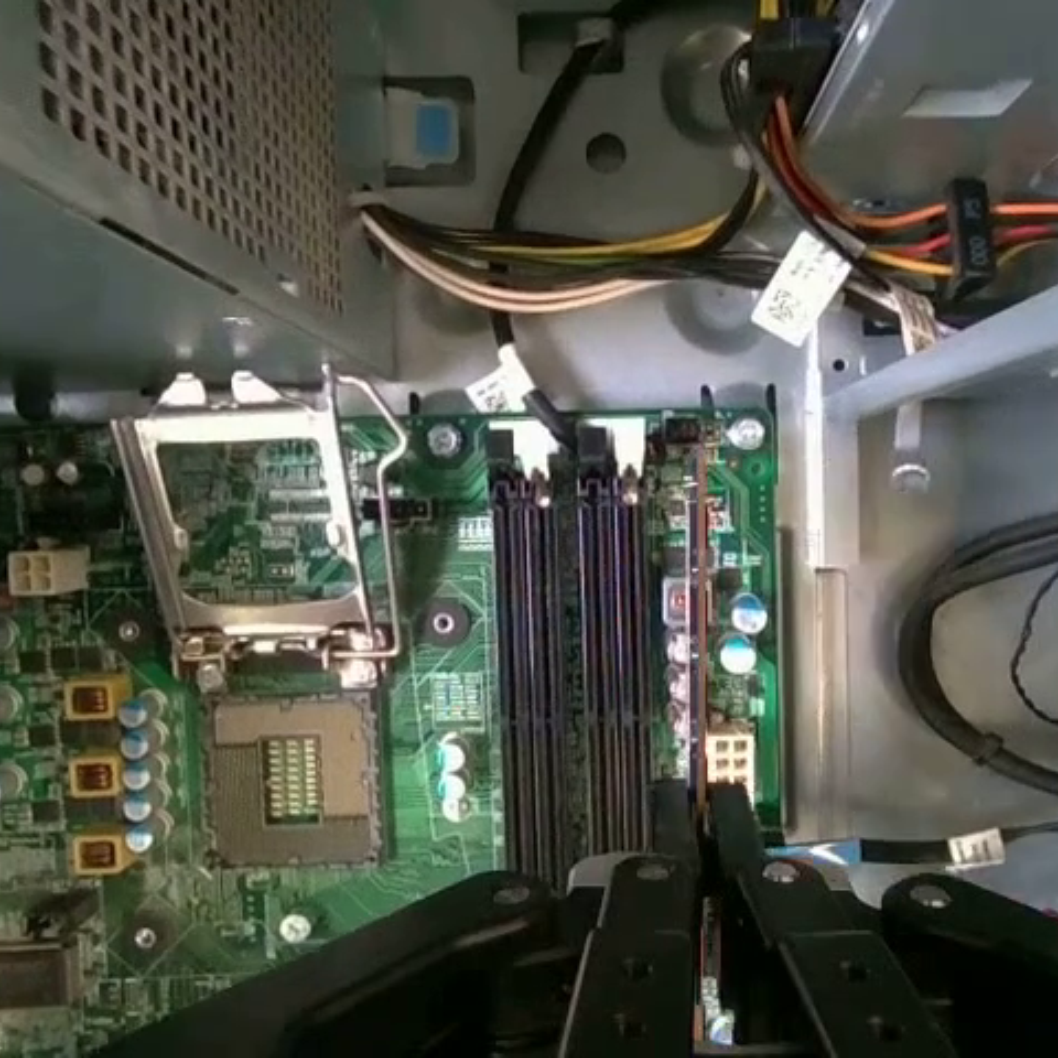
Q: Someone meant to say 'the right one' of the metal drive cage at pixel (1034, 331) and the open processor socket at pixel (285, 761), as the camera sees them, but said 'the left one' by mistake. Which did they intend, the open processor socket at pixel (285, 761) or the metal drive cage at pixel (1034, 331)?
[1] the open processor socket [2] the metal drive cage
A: [2]
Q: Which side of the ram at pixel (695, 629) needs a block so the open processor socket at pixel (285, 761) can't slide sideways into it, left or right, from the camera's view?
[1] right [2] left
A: [2]
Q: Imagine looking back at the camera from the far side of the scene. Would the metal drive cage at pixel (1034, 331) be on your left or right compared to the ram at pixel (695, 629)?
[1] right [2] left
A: [2]
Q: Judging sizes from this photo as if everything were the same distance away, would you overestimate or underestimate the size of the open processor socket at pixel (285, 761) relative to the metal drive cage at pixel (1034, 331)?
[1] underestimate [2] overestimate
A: [1]
